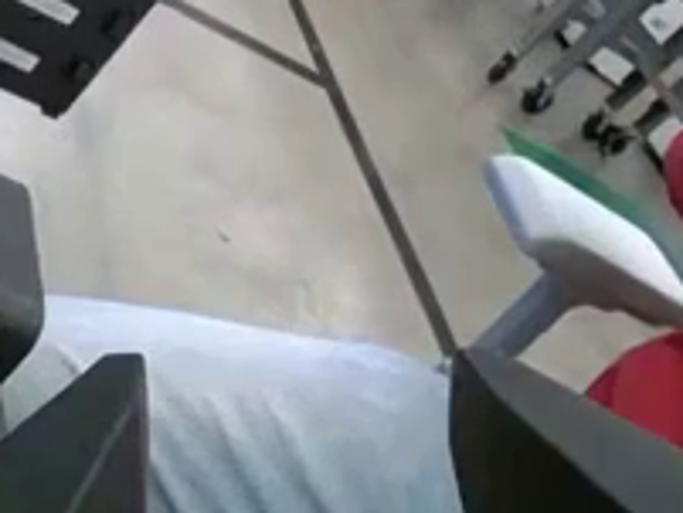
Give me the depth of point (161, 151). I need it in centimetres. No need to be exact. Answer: The camera is 207 centimetres from point (161, 151).
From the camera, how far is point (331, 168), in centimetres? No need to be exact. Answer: 256 centimetres from the camera.
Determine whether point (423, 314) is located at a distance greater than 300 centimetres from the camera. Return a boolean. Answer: False
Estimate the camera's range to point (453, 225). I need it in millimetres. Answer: Roughly 2825 millimetres.
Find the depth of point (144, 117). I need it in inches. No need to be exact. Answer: That's 83 inches.
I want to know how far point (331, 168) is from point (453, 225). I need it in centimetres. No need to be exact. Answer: About 42 centimetres, straight-line.
